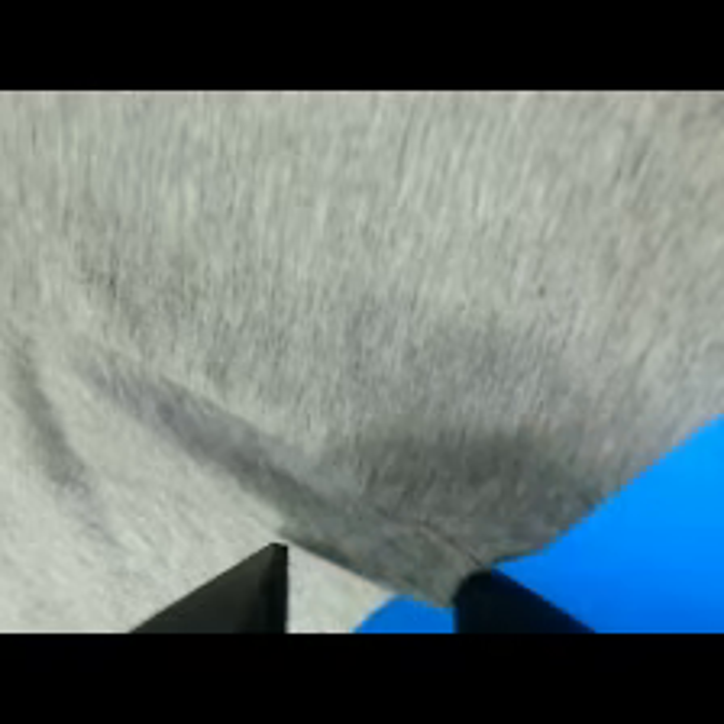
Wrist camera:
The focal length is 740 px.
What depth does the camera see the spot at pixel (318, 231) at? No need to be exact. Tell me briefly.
Close to 0.17 m.
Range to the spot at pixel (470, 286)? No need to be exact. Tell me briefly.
Close to 0.17 m.
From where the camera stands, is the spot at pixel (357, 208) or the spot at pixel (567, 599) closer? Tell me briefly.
Closer: the spot at pixel (357, 208)
